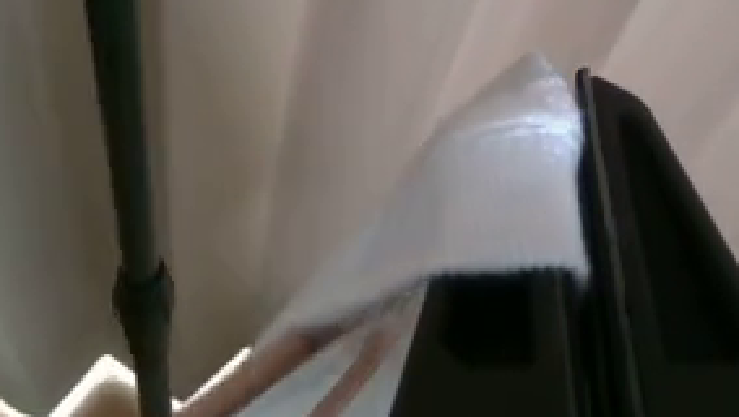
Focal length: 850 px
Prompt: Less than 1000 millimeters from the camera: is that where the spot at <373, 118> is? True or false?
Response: True

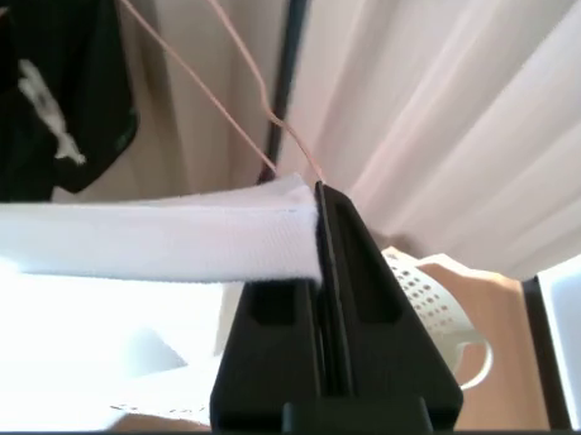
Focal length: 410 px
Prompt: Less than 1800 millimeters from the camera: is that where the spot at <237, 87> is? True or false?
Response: True

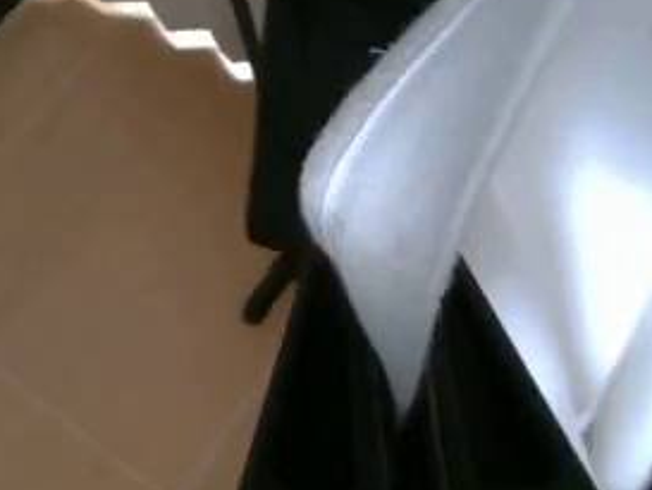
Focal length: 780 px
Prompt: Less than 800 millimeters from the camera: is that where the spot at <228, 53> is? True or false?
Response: False

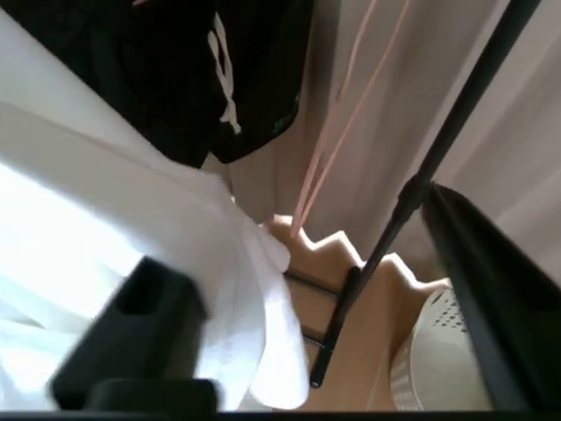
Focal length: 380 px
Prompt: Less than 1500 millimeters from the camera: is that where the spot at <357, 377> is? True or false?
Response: True

